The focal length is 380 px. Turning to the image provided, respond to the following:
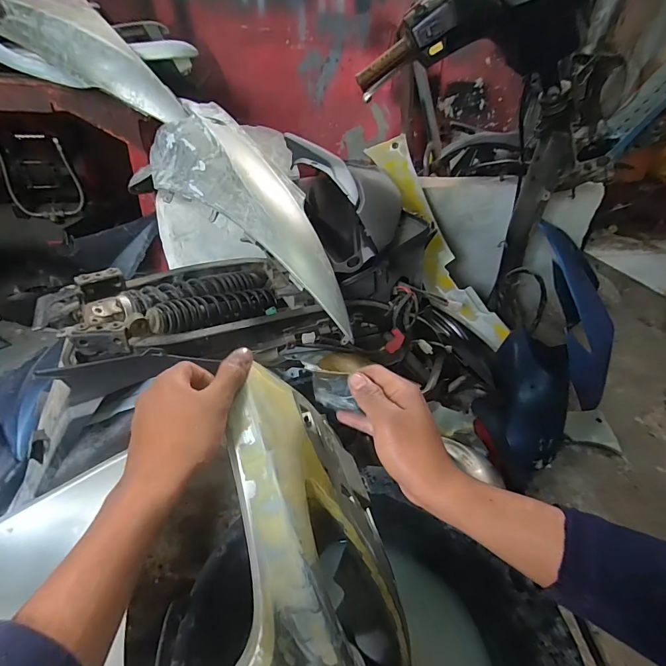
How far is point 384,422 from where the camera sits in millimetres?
310

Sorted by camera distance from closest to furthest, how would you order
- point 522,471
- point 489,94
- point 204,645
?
point 204,645 → point 522,471 → point 489,94

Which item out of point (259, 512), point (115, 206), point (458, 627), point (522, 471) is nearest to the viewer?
point (259, 512)

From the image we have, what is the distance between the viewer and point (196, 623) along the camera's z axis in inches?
17.71

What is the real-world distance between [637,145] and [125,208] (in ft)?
6.543

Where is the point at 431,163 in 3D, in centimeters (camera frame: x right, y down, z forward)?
(33.9, -58.0, 129.9)

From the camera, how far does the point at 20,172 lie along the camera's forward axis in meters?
1.136

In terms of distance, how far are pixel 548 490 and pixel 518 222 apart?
0.610 m

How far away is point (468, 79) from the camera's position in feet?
4.849

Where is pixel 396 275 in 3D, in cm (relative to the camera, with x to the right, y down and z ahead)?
(11.8, -10.7, 71.0)

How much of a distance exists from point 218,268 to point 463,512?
628mm

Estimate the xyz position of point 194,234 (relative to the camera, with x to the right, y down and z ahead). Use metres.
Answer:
(-0.332, -0.236, 0.908)

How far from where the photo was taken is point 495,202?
103.1 centimetres

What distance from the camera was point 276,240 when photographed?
0.609 meters

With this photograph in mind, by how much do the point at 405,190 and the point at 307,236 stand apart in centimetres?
42.2

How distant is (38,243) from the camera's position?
1.306 meters

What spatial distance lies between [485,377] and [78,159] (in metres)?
1.312

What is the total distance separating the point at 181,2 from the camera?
1210mm

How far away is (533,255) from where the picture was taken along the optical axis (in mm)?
1199

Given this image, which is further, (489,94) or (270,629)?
(489,94)

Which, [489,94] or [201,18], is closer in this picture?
[201,18]

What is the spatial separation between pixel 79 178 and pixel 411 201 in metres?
1.016

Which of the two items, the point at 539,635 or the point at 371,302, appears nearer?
the point at 539,635
